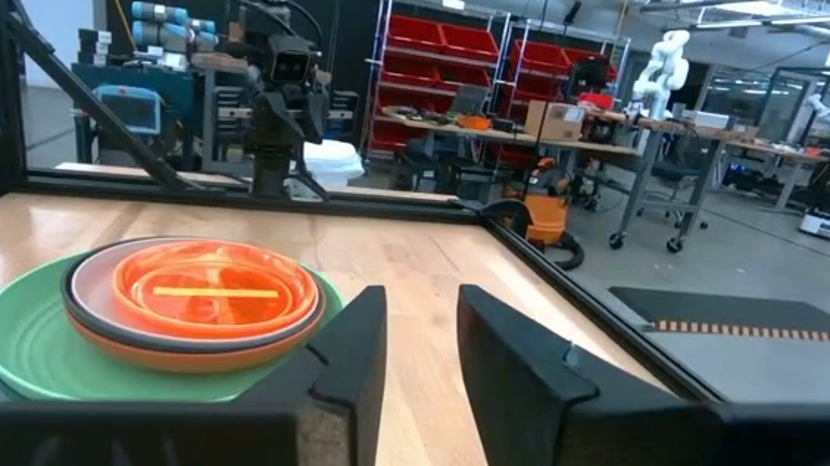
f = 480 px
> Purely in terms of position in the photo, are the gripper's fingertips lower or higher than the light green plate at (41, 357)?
higher
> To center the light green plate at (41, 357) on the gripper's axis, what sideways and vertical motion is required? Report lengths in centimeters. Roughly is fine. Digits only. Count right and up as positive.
-23, -14
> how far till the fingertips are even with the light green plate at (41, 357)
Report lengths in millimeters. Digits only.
166
